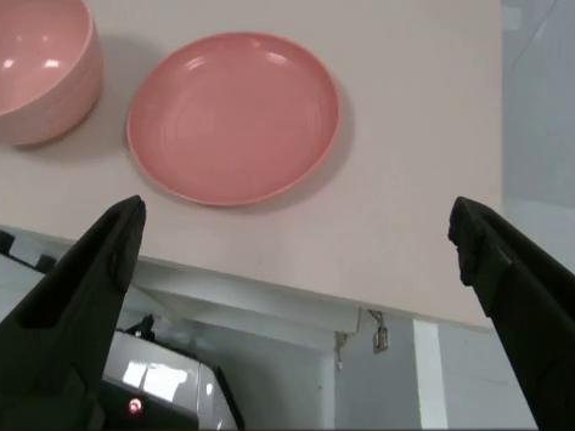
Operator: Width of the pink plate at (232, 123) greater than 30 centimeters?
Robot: No.
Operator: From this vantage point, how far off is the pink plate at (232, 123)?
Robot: ~33.6 centimeters.
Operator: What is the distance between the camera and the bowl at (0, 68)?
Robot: ~34.5 centimeters.
